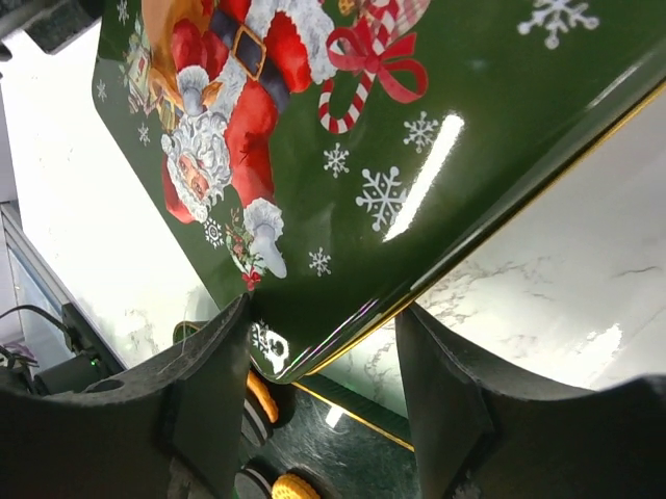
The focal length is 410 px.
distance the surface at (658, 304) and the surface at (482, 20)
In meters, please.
Close to 0.108 meters.
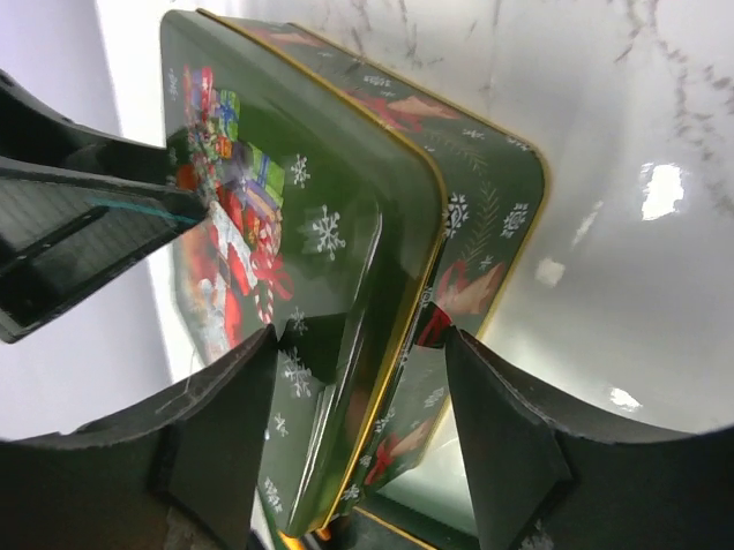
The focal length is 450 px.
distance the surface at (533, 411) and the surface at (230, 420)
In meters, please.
Close to 0.062 meters.
